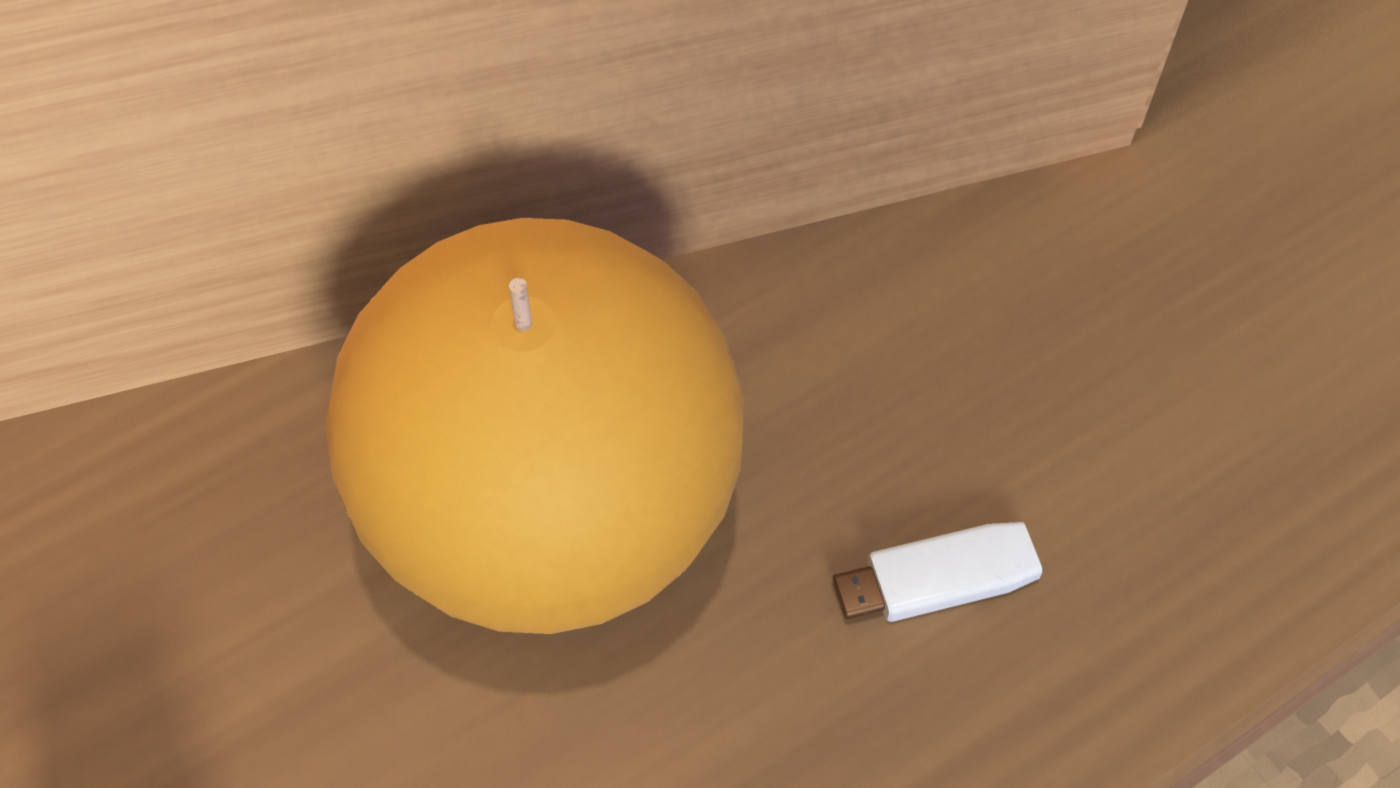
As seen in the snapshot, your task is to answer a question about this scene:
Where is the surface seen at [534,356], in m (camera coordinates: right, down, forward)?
(-0.024, -0.005, 0.251)

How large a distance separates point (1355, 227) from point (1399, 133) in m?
0.027

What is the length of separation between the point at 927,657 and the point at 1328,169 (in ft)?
0.445

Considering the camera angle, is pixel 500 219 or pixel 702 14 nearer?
pixel 702 14

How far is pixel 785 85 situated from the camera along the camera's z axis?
29.9 centimetres

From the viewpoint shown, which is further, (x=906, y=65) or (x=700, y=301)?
(x=906, y=65)

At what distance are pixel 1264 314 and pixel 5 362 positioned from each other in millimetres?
230

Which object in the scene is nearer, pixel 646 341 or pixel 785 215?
pixel 646 341

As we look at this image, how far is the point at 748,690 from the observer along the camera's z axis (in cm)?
29.1

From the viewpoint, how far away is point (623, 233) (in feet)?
1.058

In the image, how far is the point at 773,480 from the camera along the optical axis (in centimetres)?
31.0

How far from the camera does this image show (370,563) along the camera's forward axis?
301 mm

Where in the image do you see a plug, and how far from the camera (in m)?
(940, 572), 0.296 m

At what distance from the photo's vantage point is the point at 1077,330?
0.327 metres

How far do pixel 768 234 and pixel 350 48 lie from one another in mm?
103

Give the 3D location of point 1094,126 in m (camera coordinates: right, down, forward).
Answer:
(0.077, -0.052, 0.339)

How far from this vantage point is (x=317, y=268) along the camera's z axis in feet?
0.997

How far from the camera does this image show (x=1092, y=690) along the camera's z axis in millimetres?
291
